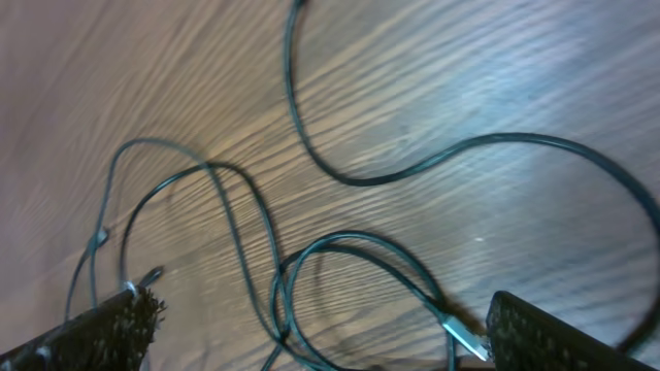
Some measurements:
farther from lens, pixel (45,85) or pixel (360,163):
pixel (45,85)
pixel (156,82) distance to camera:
32.5 centimetres
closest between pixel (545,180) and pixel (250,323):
pixel (545,180)
